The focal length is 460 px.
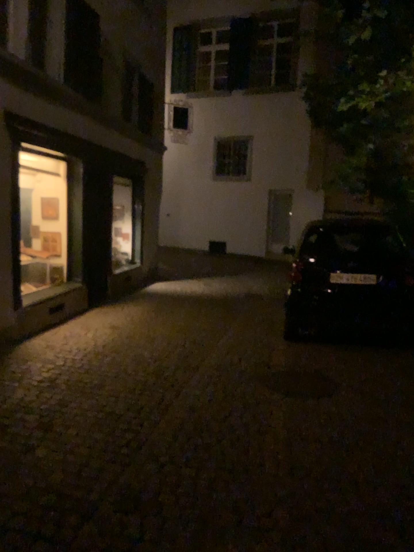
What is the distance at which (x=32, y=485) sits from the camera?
8.57 feet

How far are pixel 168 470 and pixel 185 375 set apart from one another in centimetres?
169

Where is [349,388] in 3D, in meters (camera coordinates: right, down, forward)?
(1.30, 1.07, 4.22)

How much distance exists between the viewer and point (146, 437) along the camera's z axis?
3234 millimetres

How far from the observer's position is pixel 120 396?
3896mm

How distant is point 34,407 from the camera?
3549 mm

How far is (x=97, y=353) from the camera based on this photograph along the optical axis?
493cm

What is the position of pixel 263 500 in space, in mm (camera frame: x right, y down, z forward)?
(312, 1262, 2547)

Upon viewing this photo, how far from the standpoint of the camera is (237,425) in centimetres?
346

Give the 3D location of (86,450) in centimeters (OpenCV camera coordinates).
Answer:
(-77, 117, 300)

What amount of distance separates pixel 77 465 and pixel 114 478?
0.27 meters

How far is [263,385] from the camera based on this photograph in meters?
4.28

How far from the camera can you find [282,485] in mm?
2695

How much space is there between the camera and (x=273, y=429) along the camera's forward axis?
3.40 metres

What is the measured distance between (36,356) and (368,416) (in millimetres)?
3200
